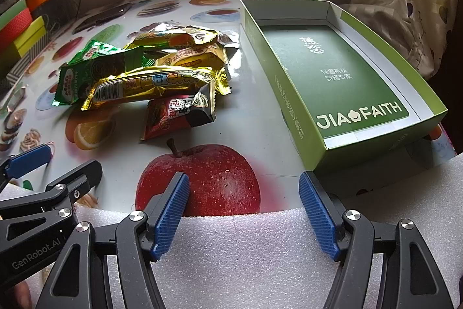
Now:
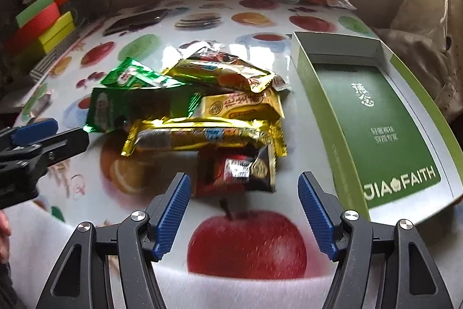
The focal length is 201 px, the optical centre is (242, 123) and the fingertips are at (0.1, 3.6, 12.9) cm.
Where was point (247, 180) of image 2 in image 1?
[188, 111]
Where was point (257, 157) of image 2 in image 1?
[198, 92]
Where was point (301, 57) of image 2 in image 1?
[247, 19]
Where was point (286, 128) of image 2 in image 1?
[232, 74]
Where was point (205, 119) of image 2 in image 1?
[152, 67]
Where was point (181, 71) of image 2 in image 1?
[138, 44]
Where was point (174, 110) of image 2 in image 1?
[128, 69]
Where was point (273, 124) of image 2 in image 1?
[218, 70]
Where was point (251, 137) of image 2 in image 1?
[193, 77]
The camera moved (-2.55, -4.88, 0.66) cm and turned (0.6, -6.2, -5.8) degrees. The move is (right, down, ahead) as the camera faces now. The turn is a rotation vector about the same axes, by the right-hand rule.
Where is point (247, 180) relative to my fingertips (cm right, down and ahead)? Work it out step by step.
In image 1: (188, 111)
Lens distortion: small
Corrected for the turn = (188, 111) rotated by (-0.6, 6.2, 5.8) degrees = (212, 109)
Parallax in y = 109 - 180 = -71 px
Pixels from centre = 109 - 123 = -14 px
Depth = (focal length × move down - pixels from centre × move ahead) / parallax = (201 × (-4.88) - (-14) × 0.66) / (-71) = (-980.88 - (-9.24)) / (-71) = -971.64 / (-71) = 13.7 cm
Right of the camera = (x - centre x) × depth / focal length = (247 - 242) × 13.7 / 201 = 0.3 cm
Down from the camera = (y - centre y) × depth / focal length = (180 - 123) × 13.7 / 201 = 3.9 cm
Offset = (right, down, depth) - fingertips = (0.3, 3.9, 13.7) - (0.1, 3.6, 12.9) = (0.2, 0.3, 0.8) cm
Between the fingers? maybe
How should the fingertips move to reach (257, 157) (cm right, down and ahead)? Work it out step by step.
In image 1: (198, 92)
Lens distortion: small
Corrected for the turn = (198, 92) rotated by (-0.6, 6.2, 5.8) degrees = (224, 92)
Parallax in y = 92 - 157 = -65 px
Pixels from centre = 92 - 123 = -31 px
Depth = (focal length × move down - pixels from centre × move ahead) / parallax = (201 × (-4.88) - (-31) × 0.66) / (-65) = (-980.88 - (-20.46)) / (-65) = -960.42 / (-65) = 14.8 cm
Right of the camera = (x - centre x) × depth / focal length = (257 - 242) × 14.8 / 201 = 1.1 cm
Down from the camera = (y - centre y) × depth / focal length = (157 - 123) × 14.8 / 201 = 2.5 cm
Offset = (right, down, depth) - fingertips = (1.1, 2.5, 14.8) - (0.1, 3.6, 12.9) = (1.0, -1.1, 1.9) cm
Between the fingers? no
